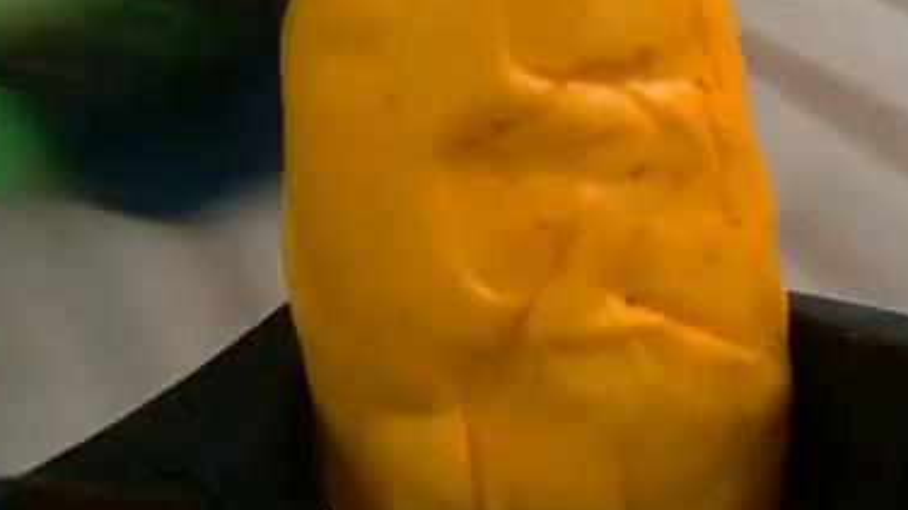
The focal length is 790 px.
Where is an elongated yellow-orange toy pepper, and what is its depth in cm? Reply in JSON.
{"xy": [537, 206], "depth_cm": 7.0}
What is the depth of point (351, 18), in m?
0.07
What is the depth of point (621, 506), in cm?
7.1
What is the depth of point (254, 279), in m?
0.32
